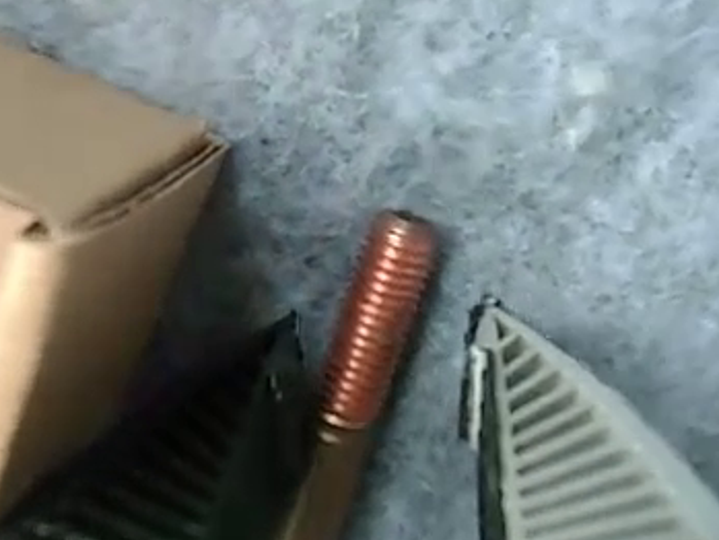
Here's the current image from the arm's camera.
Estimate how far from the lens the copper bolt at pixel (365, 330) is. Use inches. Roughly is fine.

5

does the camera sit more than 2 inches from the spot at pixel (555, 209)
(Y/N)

Y.

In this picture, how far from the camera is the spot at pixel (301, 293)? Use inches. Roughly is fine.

5

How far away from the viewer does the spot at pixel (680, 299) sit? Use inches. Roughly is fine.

5

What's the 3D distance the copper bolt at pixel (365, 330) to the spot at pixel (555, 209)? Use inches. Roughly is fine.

1

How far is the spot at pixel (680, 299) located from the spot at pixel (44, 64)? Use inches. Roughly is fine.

3

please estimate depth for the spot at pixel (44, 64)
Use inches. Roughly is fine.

4

